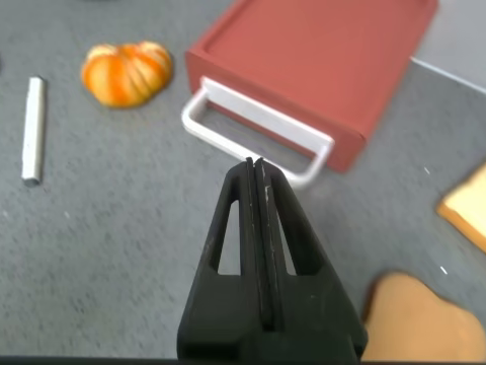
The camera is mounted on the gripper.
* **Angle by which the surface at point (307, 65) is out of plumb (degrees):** 88
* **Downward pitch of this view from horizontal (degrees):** 64
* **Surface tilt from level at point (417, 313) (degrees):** 1
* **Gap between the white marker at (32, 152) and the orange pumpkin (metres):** 0.055
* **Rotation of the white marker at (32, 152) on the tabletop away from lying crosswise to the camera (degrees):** 78
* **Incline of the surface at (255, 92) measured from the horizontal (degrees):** 85
